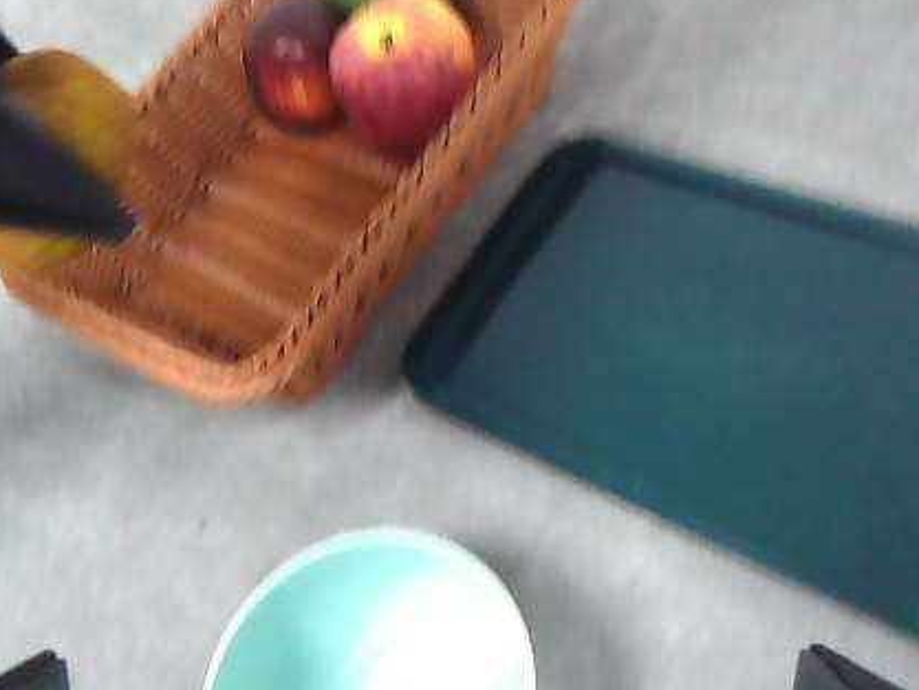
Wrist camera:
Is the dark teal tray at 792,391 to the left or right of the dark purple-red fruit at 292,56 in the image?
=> right
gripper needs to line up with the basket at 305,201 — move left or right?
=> left
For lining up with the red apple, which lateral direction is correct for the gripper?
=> left
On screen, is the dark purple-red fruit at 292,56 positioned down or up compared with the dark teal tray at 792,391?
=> up
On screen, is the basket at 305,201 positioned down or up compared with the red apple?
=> down
